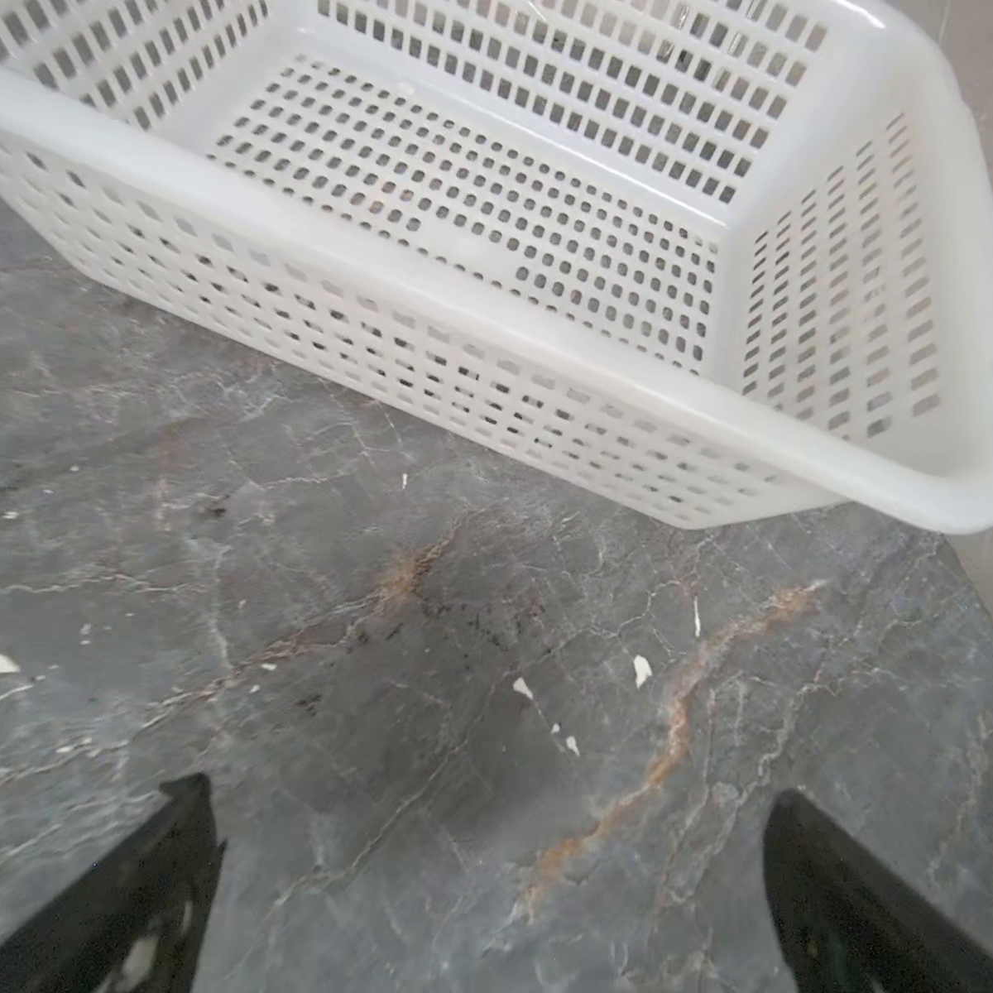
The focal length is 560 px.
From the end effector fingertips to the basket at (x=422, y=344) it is 111 millimetres.
